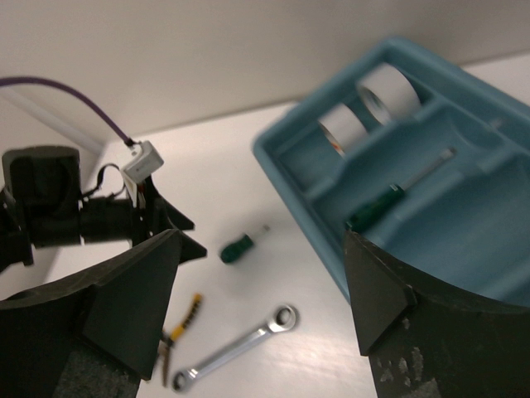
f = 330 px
[request] Moving sideways at a steady speed, the teal-blue divided plastic tray seen at x=459, y=227 would exit the picture slowest by heading which way, right or left?
[reply] left
[request] If this photo were printed as a transparency, would the teal-blue divided plastic tray seen at x=459, y=227 appear on the left or right when viewed face-down?
[reply] left
[request] If a person has spotted the wrench seen at x=284, y=319, is looking leftward in the picture the right advice for finding the green-handled screwdriver seen at x=370, y=211?
[reply] no
[request] If you slide a card upward over the picture from the bottom, which of the green-handled screwdriver seen at x=370, y=211 or the wrench seen at x=284, y=319 disappears later?
[reply] the green-handled screwdriver
